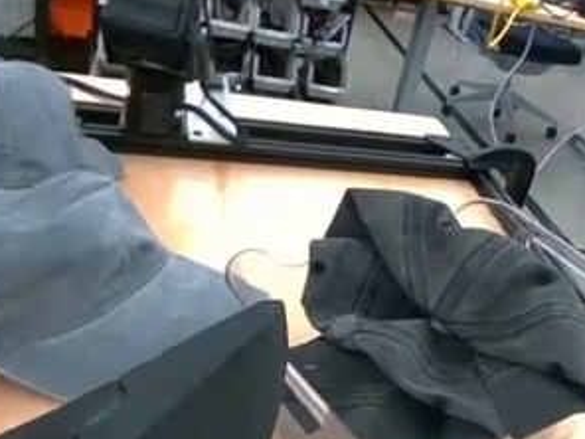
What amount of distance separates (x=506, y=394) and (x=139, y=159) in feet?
1.557

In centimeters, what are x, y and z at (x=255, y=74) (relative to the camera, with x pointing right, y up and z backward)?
(-11.8, 51.7, -231.2)

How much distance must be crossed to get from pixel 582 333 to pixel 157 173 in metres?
0.463

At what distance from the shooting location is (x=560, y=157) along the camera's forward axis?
2969 millimetres

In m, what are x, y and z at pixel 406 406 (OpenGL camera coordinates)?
(0.059, -0.096, -0.322)

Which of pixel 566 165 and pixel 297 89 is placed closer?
pixel 297 89

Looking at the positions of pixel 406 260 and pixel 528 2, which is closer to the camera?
pixel 406 260

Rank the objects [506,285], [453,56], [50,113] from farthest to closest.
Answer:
[453,56]
[50,113]
[506,285]

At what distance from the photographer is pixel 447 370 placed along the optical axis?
0.328 meters

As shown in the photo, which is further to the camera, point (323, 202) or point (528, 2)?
point (528, 2)

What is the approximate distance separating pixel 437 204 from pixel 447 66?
3.313 m

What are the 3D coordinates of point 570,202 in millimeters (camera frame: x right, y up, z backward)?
(1204, 74, -2587)

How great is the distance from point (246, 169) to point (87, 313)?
309 millimetres

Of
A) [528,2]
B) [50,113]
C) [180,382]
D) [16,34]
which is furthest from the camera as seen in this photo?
[16,34]

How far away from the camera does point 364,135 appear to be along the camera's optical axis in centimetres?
74.6

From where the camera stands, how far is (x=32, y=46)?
8.875 feet

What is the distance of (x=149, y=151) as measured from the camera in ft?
2.245

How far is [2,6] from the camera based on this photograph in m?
2.763

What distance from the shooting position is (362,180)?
70.7cm

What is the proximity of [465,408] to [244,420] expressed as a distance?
9.64 inches

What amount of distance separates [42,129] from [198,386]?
503 millimetres

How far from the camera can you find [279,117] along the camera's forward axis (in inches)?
32.15

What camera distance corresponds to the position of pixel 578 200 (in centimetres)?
261.7
